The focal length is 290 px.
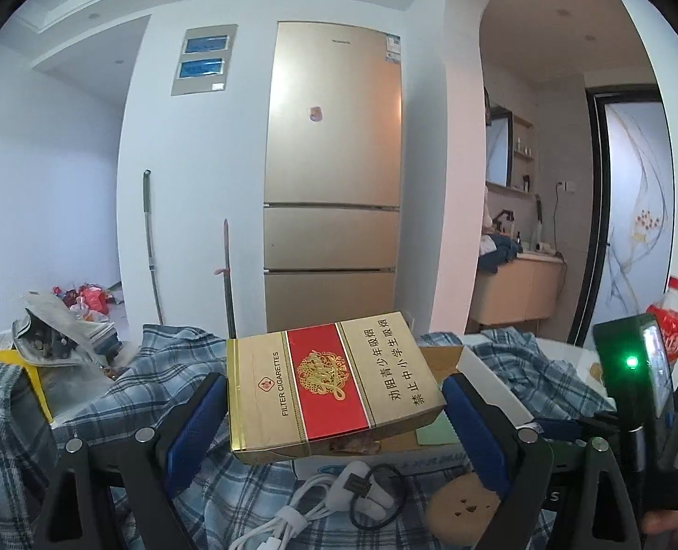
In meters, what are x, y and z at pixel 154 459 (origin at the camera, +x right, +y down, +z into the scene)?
(-0.053, 0.051, 0.056)

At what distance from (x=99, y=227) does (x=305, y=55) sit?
9.940 feet

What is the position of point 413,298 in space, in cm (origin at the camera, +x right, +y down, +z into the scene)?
(41.2, 12.4, 154.6)

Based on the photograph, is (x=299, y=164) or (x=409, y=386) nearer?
(x=409, y=386)

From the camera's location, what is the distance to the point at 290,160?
983 mm

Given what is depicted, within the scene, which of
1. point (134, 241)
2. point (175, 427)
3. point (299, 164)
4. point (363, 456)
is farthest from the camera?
point (134, 241)

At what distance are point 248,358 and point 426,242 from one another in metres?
1.392

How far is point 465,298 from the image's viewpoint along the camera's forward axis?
1.375 meters

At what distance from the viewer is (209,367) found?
334mm

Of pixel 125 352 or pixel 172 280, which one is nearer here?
pixel 125 352

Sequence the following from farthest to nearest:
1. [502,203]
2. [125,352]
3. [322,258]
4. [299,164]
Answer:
[502,203] > [322,258] > [299,164] > [125,352]

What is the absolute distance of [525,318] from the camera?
152.2 cm

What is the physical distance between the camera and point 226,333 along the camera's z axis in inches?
63.17

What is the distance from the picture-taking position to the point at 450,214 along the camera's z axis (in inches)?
49.06

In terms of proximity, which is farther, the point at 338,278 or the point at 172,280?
the point at 172,280

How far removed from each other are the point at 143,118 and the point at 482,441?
1899 millimetres

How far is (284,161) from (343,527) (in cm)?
104.6

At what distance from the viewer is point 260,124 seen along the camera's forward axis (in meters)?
1.373

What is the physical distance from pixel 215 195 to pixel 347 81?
908 millimetres

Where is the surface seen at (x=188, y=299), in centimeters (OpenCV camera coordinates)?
(-87.8, 13.4, 151.2)

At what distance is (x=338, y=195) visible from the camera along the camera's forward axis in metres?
1.049

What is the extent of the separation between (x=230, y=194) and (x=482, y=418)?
5.171 feet

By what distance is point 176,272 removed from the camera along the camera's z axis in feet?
4.795
